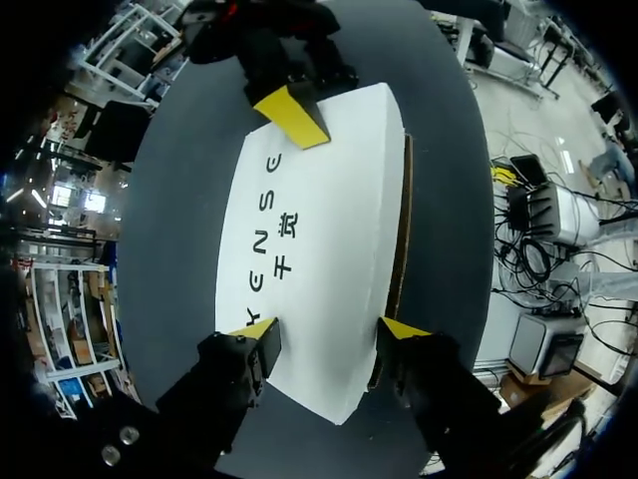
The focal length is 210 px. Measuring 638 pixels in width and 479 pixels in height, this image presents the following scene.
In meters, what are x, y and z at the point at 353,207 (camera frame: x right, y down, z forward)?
(0.013, -0.020, 0.103)

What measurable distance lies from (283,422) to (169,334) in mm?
225

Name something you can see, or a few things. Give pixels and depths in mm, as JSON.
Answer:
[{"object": "white box", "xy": [330, 230], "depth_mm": 109}]

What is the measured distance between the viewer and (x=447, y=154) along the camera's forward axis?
6.50 inches

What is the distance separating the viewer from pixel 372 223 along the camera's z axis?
0.10m

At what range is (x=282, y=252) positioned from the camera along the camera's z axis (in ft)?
0.42

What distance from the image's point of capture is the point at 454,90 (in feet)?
0.54

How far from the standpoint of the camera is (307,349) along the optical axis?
114 millimetres

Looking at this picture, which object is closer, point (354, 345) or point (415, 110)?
point (354, 345)

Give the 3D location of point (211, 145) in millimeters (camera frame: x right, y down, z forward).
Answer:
(-169, -148, 246)

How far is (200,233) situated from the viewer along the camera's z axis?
235 millimetres

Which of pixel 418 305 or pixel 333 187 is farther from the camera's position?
pixel 418 305

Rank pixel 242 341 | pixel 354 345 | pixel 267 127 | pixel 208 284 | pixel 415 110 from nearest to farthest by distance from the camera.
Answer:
1. pixel 242 341
2. pixel 354 345
3. pixel 267 127
4. pixel 415 110
5. pixel 208 284

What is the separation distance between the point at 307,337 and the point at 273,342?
21 millimetres

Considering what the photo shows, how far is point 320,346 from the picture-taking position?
0.11 m

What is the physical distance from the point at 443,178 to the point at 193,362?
39.2cm

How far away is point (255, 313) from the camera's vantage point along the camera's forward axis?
0.14 meters

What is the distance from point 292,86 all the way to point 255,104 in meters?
0.02
